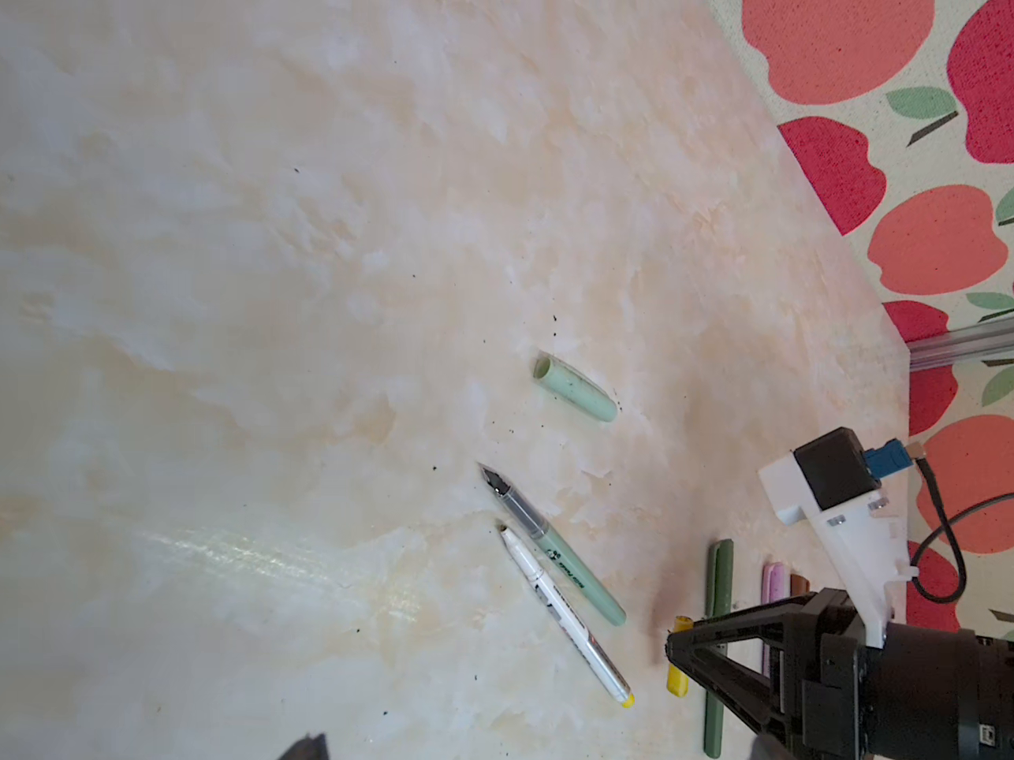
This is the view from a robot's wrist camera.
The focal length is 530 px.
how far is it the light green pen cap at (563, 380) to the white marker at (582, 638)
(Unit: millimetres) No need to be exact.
approx. 131 mm
